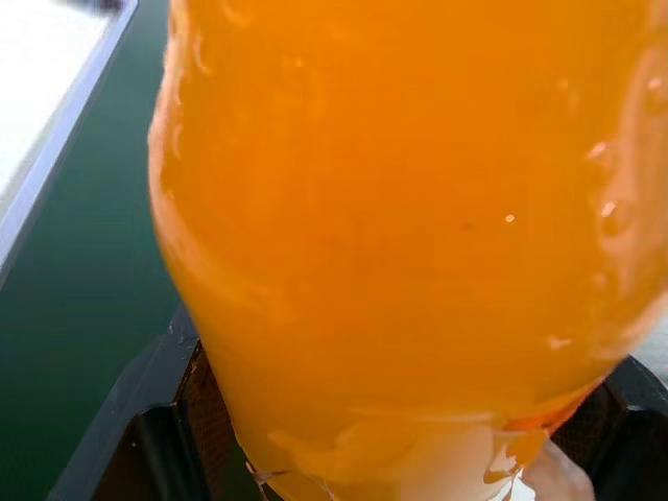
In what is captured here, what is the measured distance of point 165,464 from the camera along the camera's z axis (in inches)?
2.44

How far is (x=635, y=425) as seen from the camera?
6.1cm

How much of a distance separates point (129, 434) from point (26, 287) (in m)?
0.102

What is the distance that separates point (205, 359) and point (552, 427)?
5.7 centimetres

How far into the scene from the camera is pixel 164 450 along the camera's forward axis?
6.1cm

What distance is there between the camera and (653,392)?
6.2 centimetres

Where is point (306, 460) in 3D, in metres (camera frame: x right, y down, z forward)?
(-0.004, 0.031, 0.062)

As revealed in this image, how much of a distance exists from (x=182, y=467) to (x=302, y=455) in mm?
19

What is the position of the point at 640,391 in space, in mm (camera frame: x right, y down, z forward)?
(47, 21, 62)

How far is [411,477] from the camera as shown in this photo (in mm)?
61

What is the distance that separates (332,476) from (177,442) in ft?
0.079

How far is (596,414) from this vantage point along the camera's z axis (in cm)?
6.6

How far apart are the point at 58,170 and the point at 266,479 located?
0.162 metres

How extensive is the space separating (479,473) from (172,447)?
0.048 metres

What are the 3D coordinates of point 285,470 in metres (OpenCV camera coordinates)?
(-0.008, 0.035, 0.067)

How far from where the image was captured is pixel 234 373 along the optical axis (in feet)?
0.192

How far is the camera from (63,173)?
171 millimetres

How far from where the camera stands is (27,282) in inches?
5.14
